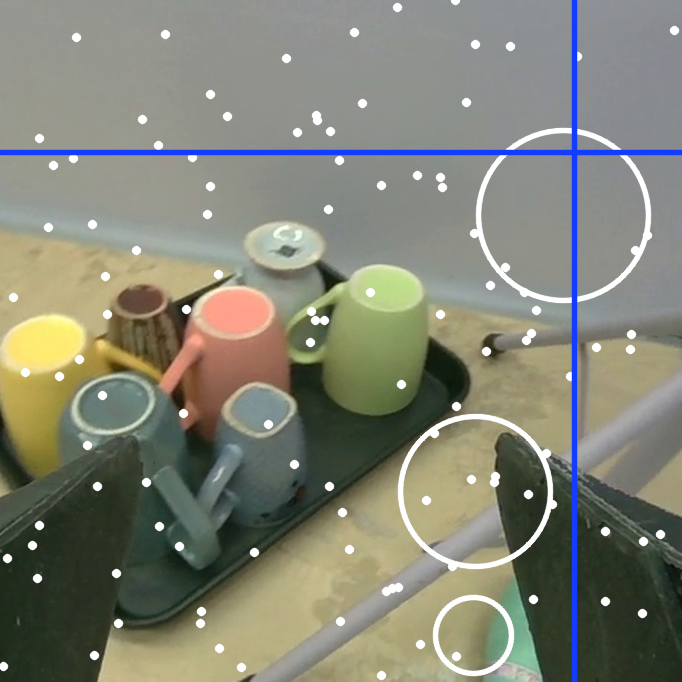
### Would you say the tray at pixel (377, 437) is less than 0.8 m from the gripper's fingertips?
yes

